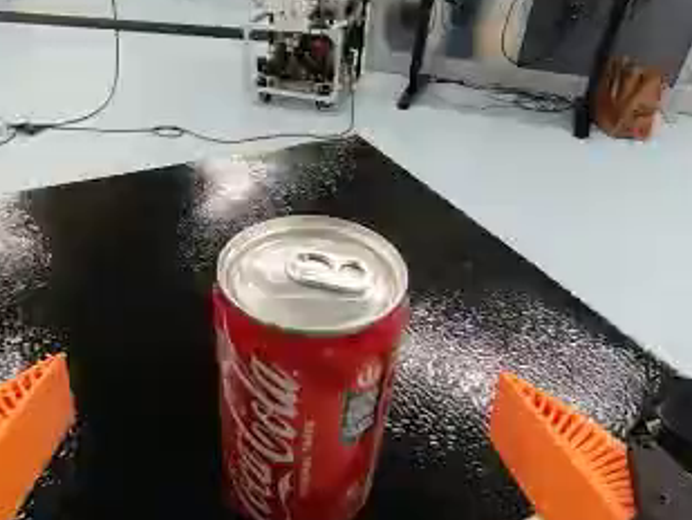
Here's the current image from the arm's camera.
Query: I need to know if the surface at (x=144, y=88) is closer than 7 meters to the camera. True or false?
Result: True.
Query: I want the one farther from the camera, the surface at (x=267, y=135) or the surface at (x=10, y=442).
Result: surface at (x=267, y=135)
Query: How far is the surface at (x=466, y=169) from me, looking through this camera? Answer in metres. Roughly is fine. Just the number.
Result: 2.4
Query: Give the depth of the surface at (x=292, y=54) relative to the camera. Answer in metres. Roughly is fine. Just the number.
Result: 2.8
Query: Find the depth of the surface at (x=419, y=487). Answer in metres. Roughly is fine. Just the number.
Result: 0.2
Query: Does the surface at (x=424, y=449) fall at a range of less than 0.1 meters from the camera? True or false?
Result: False.
